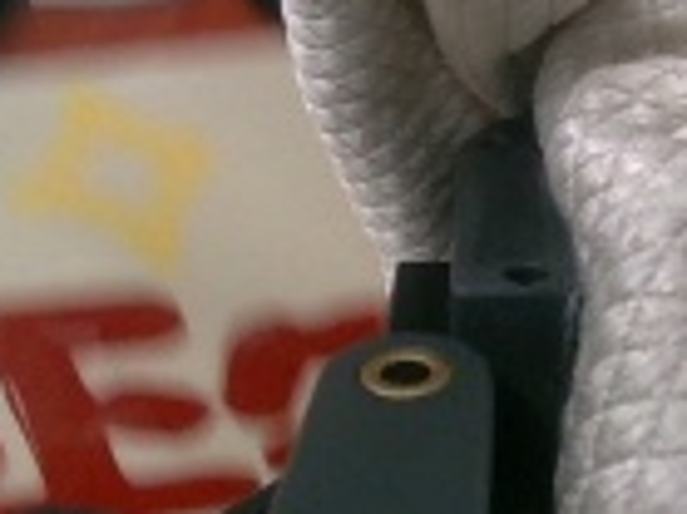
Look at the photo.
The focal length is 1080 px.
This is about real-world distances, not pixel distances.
Euclidean distance the spot at <155, 116> to the spot at <546, 249> = 0.047 metres.
the spot at <387, 249> z distance from camera = 0.101 metres.
closest to lens, the spot at <214, 106> or the spot at <42, 392> = The spot at <214, 106>.
the spot at <155, 116> depth (from camera) = 0.111 metres.
distance the spot at <210, 130> to the spot at <279, 37> = 0.022 metres.
the spot at <210, 130> distance from lens = 0.112 metres.
